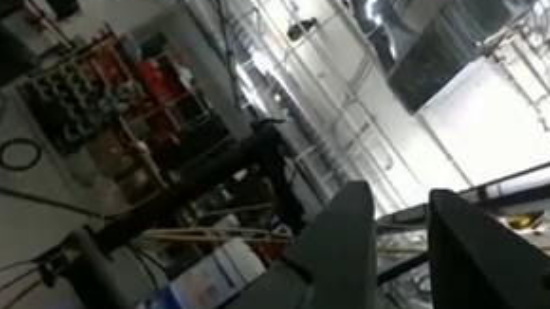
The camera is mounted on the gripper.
> is the surface at (213, 67) further away than 800 centimetres from cam
No
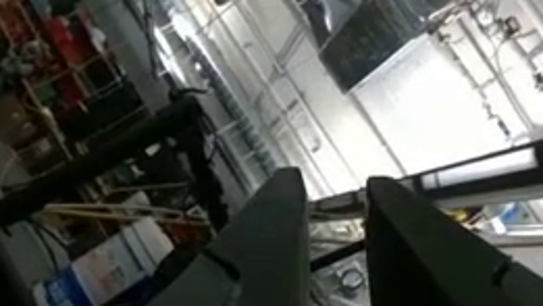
> is the surface at (435, 288) further away than 5 centimetres from cam
Yes
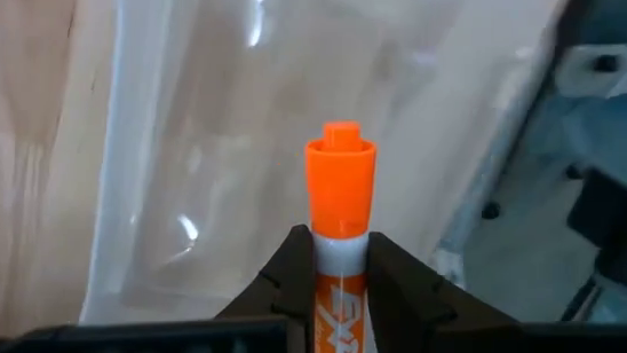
> is the surface at (16, 220) further away than 10 centimetres from cam
Yes
